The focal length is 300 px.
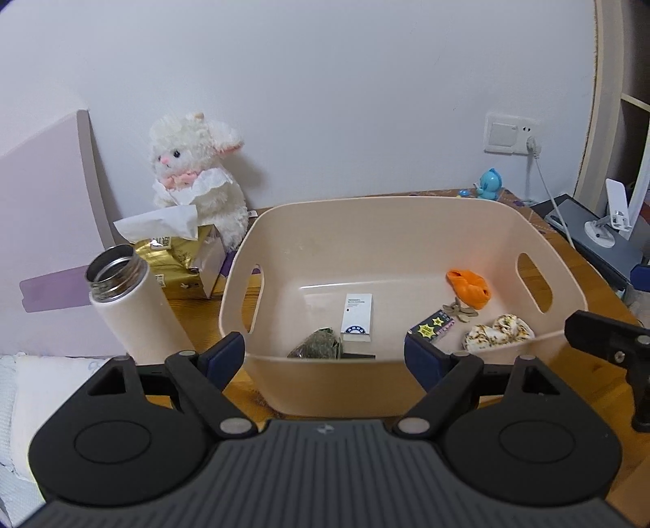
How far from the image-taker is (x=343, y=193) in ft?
1.88

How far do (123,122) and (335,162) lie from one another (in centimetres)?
40.1

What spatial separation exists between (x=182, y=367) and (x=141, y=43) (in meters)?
0.53

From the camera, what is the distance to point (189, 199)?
1.245ft

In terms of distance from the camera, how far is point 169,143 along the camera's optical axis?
363mm

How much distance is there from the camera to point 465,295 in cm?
33.1

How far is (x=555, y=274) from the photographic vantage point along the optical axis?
221 mm

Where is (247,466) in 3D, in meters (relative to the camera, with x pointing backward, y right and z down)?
(-0.047, -0.015, 0.038)

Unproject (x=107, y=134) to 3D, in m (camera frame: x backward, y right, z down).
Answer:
(-0.407, -0.399, -0.237)

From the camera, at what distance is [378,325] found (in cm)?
32.4

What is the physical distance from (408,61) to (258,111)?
0.27 metres

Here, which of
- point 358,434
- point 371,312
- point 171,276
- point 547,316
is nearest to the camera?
point 358,434

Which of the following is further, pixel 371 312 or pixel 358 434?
pixel 371 312

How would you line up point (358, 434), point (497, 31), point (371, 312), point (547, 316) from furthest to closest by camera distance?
point (497, 31) > point (371, 312) > point (547, 316) > point (358, 434)

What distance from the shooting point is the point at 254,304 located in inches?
14.33

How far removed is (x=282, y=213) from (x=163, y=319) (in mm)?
163

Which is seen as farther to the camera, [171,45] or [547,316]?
[171,45]

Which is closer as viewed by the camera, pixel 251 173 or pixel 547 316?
pixel 547 316

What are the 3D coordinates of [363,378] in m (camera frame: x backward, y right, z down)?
(-0.177, 0.022, 0.070)

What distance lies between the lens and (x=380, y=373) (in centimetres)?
17.2

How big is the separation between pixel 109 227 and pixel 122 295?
1.437ft

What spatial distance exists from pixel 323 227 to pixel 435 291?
0.514 feet

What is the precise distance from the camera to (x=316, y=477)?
0.148ft
